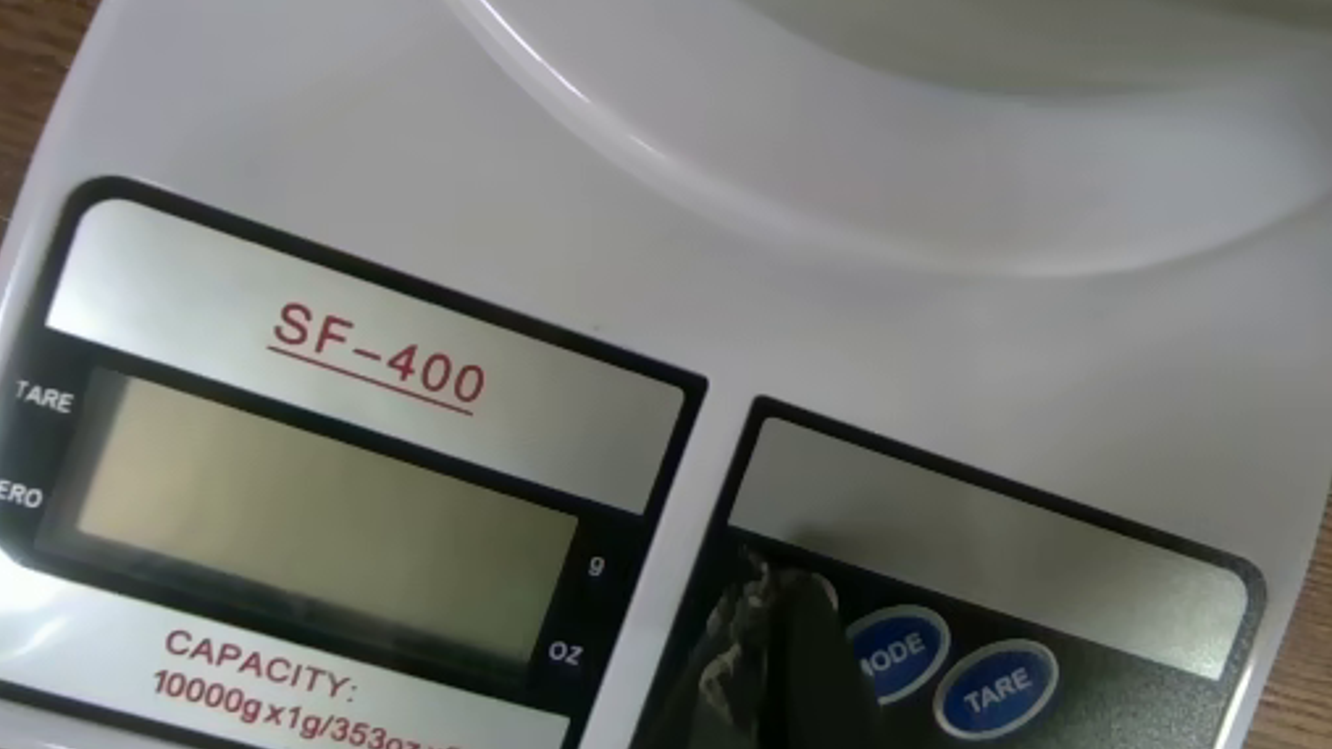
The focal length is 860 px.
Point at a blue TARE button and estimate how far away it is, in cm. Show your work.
Position in the image: (994, 692)
Edges: (940, 727), (1052, 653)
Apparent span = √((1052 - 940)² + (727 - 653)²) = 134 px
Physical span ≈ 1.6 cm
Distance from the camera = focal length × physical span / apparent span = 860 × 1.6 / 134 = 10.3 cm
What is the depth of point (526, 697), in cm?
9.6
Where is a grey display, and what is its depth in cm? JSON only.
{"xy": [319, 503], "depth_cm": 9.2}
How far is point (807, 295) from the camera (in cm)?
9.7
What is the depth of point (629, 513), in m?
0.10
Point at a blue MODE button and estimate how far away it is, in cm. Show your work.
Position in the image: (889, 645)
Edges: (885, 609), (923, 684)
Apparent span = √((923 - 885)² + (684 - 609)²) = 84 px
Physical span ≈ 1.0 cm
Distance from the camera = focal length × physical span / apparent span = 860 × 1.0 / 84 = 10.2 cm
